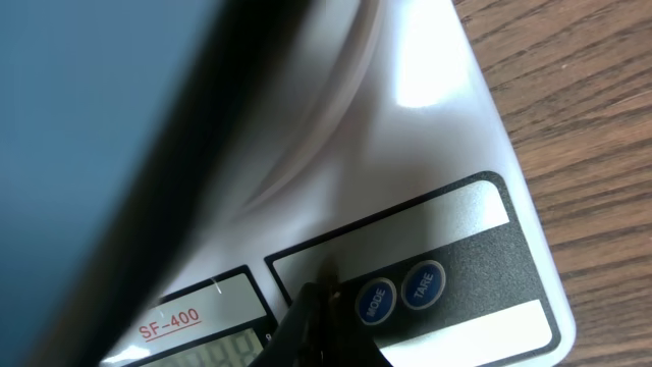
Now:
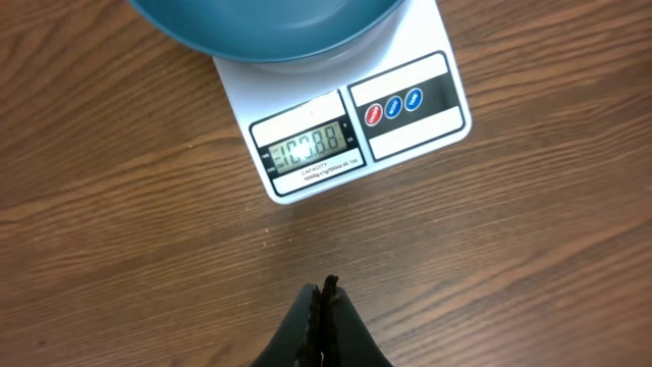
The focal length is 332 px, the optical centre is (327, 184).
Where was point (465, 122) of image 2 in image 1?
[558, 335]
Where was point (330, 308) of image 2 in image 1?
on the gripper
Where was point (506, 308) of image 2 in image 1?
out of view
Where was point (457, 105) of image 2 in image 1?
[537, 298]
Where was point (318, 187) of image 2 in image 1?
out of view
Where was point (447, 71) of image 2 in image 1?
[507, 221]
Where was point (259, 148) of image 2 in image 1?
out of view
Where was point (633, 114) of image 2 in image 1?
out of view
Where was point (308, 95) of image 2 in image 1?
[184, 277]
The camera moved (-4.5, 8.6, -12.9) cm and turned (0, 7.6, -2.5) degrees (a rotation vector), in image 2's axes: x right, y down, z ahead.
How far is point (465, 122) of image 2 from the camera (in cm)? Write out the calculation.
Same point in image 1: (558, 335)
Lens distortion: small
With the camera's turn undone = (558, 335) rotated by (0, -7.6, 2.5) degrees = (492, 332)
Shift in y = 332 - 122 = 210 px
Pixels from centre = 332 - 184 = 148 px
Depth = (focal length * move down - pixels from centre * move ahead) / shift = (332 * 8.6 - 148 * (-12.9)) / 210 = (2855.2 - (-1909.2)) / 210 = 4764.4 / 210 = 22.7 cm
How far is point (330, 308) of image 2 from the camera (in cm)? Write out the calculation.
Same point in image 1: it moves with the camera, so can't triangulate
Depth ~ 7.7 cm
